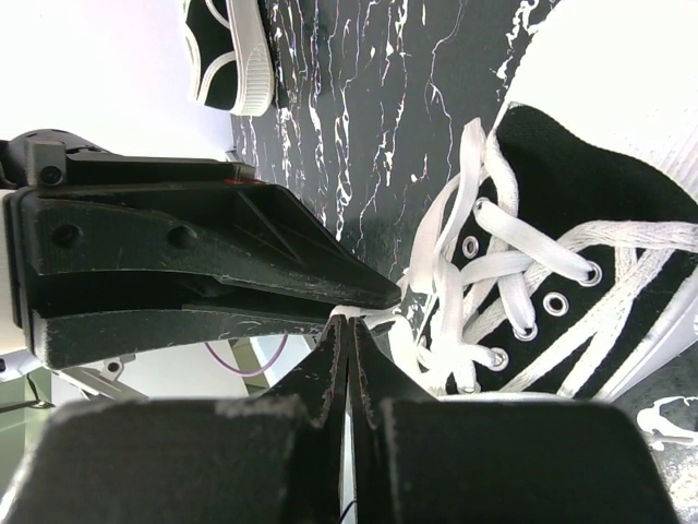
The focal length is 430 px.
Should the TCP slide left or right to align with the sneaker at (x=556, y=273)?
Right

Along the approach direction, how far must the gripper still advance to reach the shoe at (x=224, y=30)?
Approx. 37.5 cm

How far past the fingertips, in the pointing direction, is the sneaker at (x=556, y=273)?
Approx. 1.0 cm

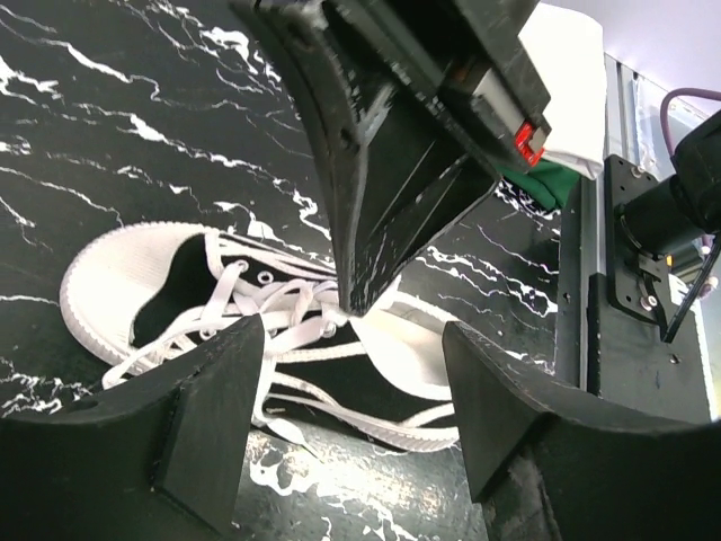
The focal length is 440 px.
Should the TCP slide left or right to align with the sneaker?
Left

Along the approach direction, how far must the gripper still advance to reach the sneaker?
Approx. 6.1 cm

